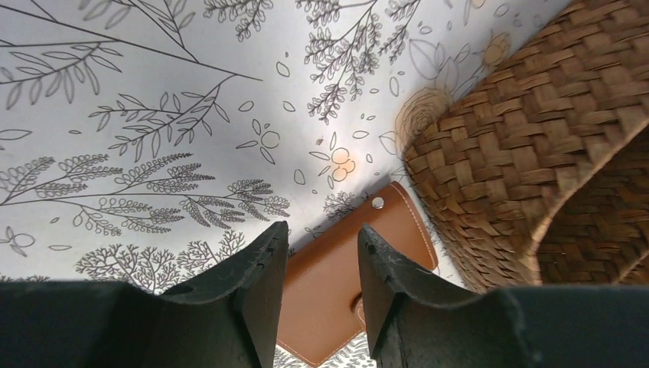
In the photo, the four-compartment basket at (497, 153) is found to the right of the gripper.
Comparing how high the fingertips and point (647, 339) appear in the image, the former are higher.
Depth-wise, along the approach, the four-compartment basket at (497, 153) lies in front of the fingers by 21 mm.
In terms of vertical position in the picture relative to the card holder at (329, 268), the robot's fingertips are further up.
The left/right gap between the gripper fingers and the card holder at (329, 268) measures 4 mm to the right.
